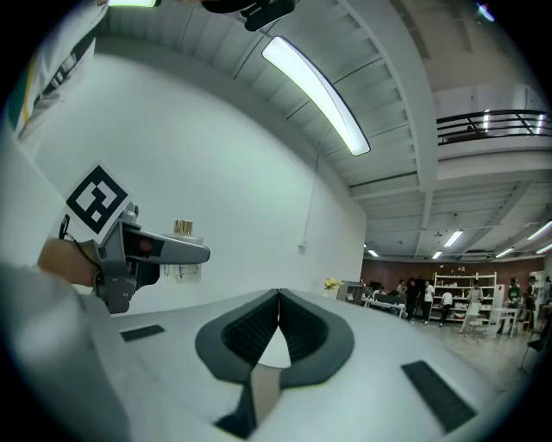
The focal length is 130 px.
Does the photo show a bottle?
yes

Determine whether point (299, 116) is located at a distance greater than 86 centimetres from the camera.
yes

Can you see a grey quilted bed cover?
no

How far into the scene is point (201, 299), counting from the camera? Use centimeters. Roughly is fine. Don't use digits.
sixty-six centimetres

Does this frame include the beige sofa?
no

